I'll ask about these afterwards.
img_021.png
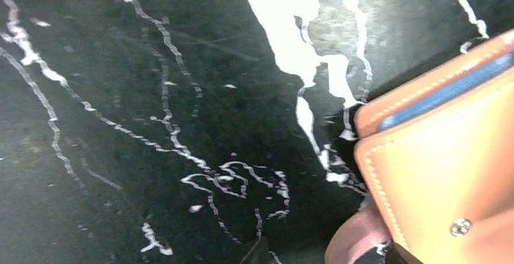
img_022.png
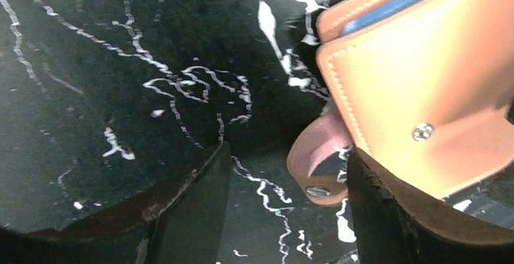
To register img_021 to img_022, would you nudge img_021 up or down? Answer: Up
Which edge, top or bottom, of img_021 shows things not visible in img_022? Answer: Top
